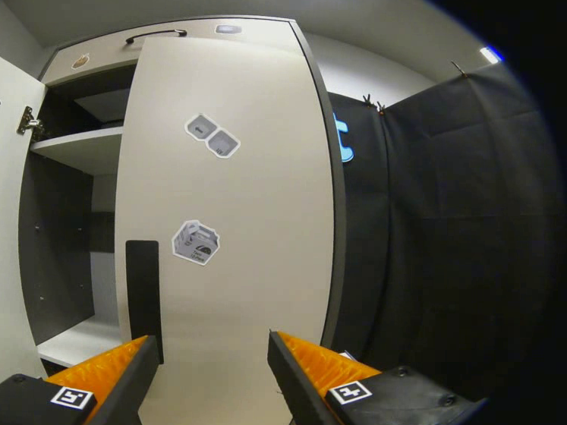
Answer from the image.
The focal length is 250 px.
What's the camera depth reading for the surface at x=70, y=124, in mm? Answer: 353 mm
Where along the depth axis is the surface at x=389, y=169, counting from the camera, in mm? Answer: 1192 mm
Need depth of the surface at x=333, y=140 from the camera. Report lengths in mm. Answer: 303 mm
